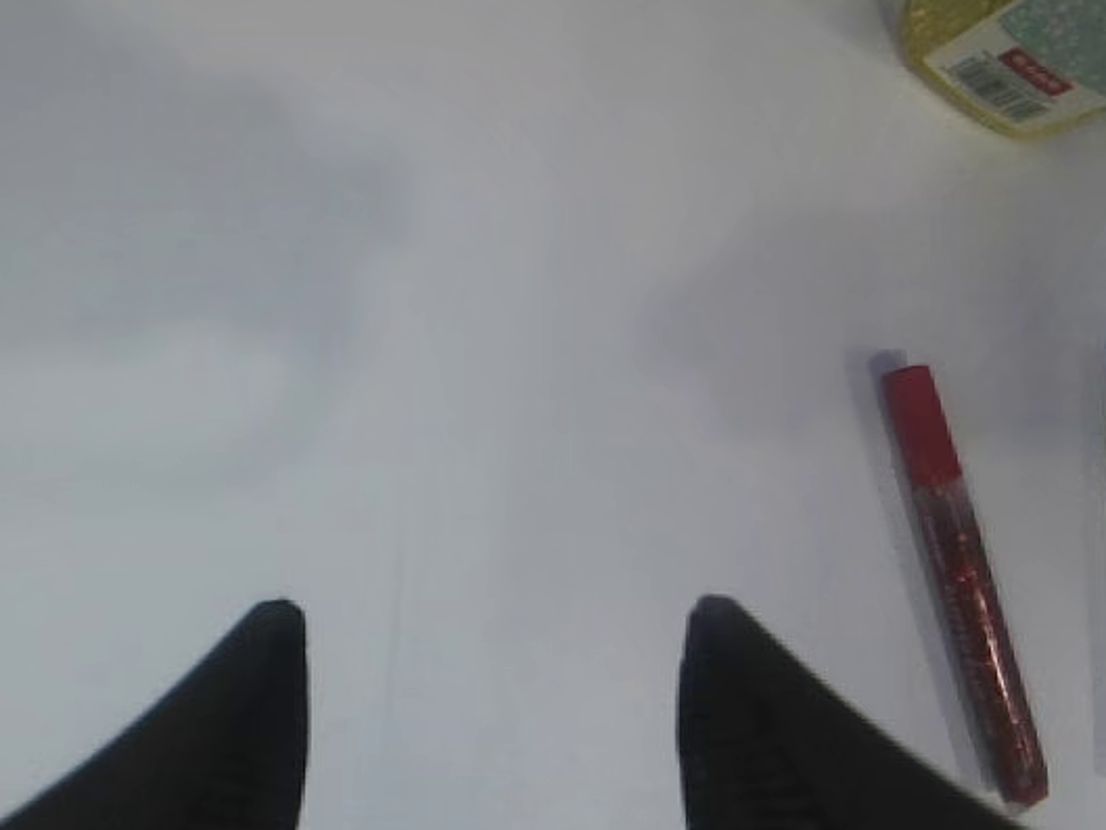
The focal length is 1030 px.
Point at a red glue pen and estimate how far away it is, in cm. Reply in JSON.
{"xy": [960, 571], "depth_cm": 28.5}
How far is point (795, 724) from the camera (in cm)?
8.9
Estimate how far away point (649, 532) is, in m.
0.288
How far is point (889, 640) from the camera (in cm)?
29.5
